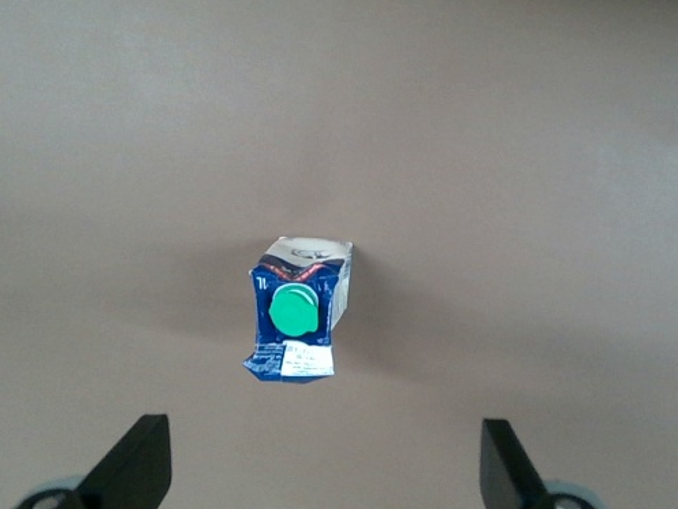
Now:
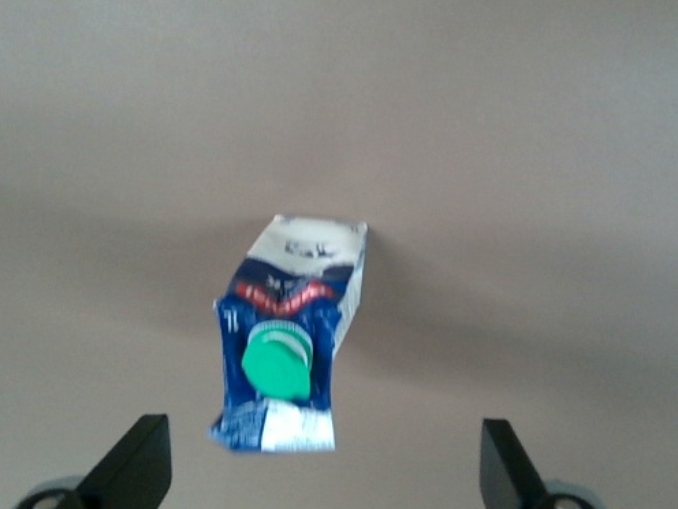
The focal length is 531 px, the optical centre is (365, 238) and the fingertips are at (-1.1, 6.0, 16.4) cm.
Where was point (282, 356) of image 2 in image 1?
[299, 301]
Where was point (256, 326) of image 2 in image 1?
[279, 287]
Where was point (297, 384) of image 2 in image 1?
[308, 324]
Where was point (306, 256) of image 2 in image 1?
[307, 258]
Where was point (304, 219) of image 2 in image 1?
[302, 238]
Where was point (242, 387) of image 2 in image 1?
[268, 331]
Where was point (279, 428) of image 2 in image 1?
[294, 361]
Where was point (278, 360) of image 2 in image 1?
[296, 305]
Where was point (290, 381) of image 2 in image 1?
[304, 321]
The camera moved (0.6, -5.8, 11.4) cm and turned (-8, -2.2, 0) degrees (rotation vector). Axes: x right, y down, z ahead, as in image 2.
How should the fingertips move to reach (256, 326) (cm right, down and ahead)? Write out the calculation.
Match in image 1: (279, 287)
Lens distortion: small
With the camera's turn undone = (279, 287) rotated by (8, 2.2, 0) degrees = (300, 213)
Parallax in y = 213 - 326 = -113 px
Pixels from centre = 213 - 238 = -25 px
Depth = (focal length * move down - pixels from centre * move ahead) / parallax = (531 * (-5.8) - (-25) * 11.4) / (-113) = (-3079.8 - (-285)) / (-113) = -2794.8 / (-113) = 24.7 cm
Right of the camera = (x - centre x) * depth / focal length = (256 - 365) * 24.7 / 531 = -5.1 cm
Down from the camera = (y - centre y) * depth / focal length = (326 - 238) * 24.7 / 531 = 4.1 cm
From the fingertips = (right, down, depth) - fingertips = (-5.1, 4.1, 24.7) - (-1.1, 6.0, 16.4) = (-4.0, -1.9, 8.3) cm
Between the fingers? no
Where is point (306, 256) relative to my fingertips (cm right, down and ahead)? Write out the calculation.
Match in image 1: (307, 258)
Lens distortion: small
With the camera's turn undone = (307, 258) rotated by (8, 2.2, 0) degrees = (327, 184)
Parallax in y = 184 - 256 = -72 px
Pixels from centre = 184 - 238 = -54 px
Depth = (focal length * move down - pixels from centre * move ahead) / parallax = (531 * (-5.8) - (-54) * 11.4) / (-72) = (-3079.8 - (-615.6)) / (-72) = -2464.2 / (-72) = 34.2 cm
Right of the camera = (x - centre x) * depth / focal length = (306 - 365) * 34.2 / 531 = -3.8 cm
Down from the camera = (y - centre y) * depth / focal length = (256 - 238) * 34.2 / 531 = 1.2 cm
From the fingertips = (right, down, depth) - fingertips = (-3.8, 1.2, 34.2) - (-1.1, 6.0, 16.4) = (-2.7, -4.8, 17.8) cm
Between the fingers? no
